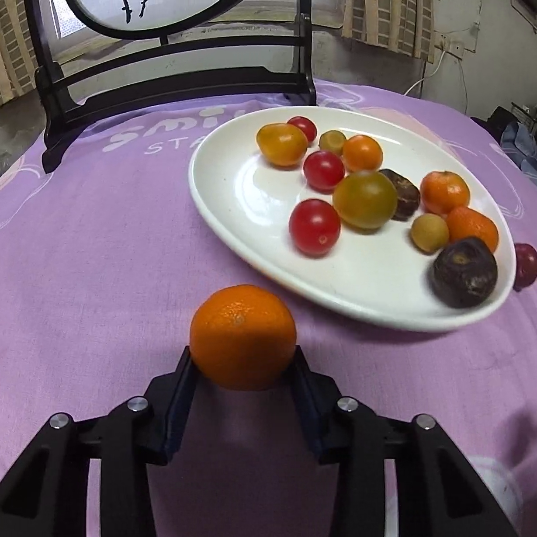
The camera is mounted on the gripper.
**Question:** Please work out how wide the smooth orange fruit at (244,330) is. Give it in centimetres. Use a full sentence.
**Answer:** The width across the smooth orange fruit at (244,330) works out to 4.3 cm.

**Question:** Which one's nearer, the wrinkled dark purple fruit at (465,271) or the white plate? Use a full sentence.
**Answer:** Of the wrinkled dark purple fruit at (465,271) and the white plate, the one in front from the camera's view is the wrinkled dark purple fruit.

